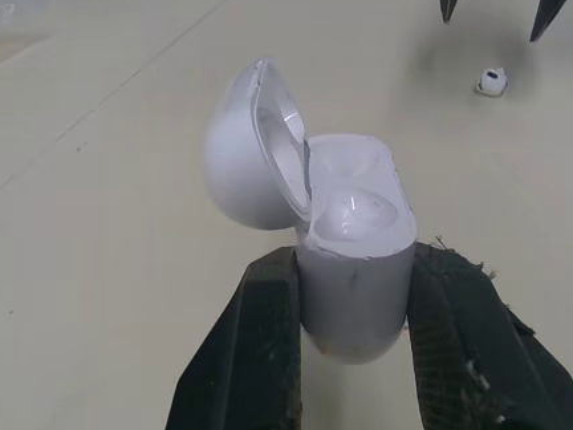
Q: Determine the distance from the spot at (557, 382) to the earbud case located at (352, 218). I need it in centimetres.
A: I get 3.9 cm.
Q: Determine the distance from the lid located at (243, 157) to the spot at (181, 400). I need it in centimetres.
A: I get 3.8 cm.
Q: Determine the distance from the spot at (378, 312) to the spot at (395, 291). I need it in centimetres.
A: I get 0.5 cm.
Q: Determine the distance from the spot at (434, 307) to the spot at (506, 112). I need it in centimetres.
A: I get 24.5 cm.
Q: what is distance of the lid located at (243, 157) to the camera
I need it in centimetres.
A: The depth is 8.4 cm.
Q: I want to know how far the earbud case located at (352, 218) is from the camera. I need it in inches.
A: Depth: 3.4 in.
